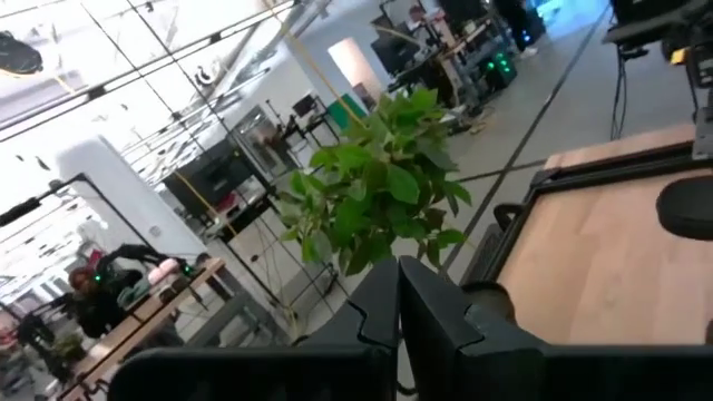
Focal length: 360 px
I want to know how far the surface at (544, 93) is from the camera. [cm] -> 364.9 cm.
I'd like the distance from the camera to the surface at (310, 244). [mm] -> 402 mm.
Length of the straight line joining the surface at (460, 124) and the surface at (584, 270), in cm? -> 376.9 cm.
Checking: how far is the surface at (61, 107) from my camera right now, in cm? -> 244.2 cm.
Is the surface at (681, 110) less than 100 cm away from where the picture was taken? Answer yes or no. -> No.
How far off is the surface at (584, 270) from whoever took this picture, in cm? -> 59.2 cm.
